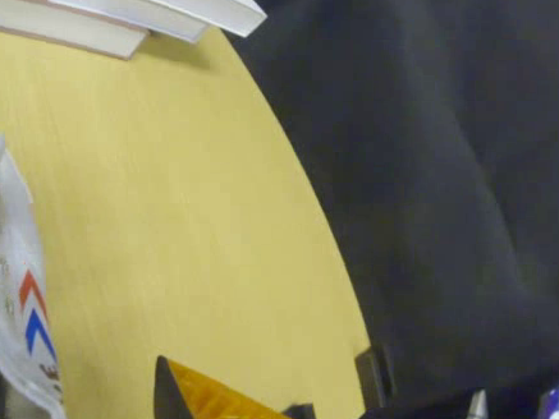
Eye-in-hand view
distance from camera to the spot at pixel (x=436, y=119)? About 81.3 cm.
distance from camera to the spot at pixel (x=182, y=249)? About 29.4 cm.
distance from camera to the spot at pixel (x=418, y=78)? About 81.8 cm.
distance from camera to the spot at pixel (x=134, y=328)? About 23.6 cm.
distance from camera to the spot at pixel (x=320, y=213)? About 48.5 cm.
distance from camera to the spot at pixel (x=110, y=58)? About 33.4 cm.
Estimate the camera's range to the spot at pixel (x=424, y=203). The camera is 84.3 cm from the spot at pixel (x=424, y=203).
